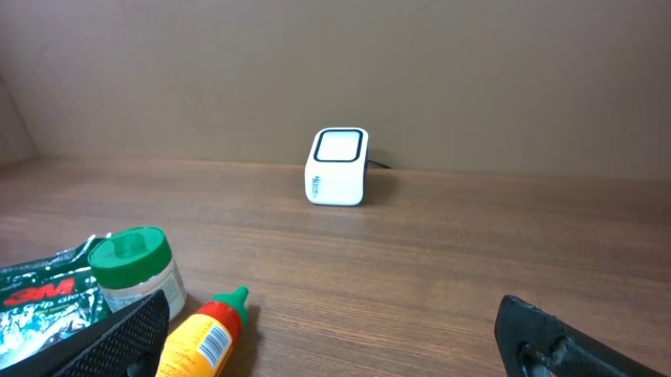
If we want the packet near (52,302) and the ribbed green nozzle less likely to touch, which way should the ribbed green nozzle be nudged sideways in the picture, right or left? Right.
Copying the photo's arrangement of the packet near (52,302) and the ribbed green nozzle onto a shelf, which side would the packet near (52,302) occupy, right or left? Left.
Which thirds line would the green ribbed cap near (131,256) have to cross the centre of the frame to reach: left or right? Right.
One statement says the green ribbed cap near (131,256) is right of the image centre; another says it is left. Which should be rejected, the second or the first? The first.
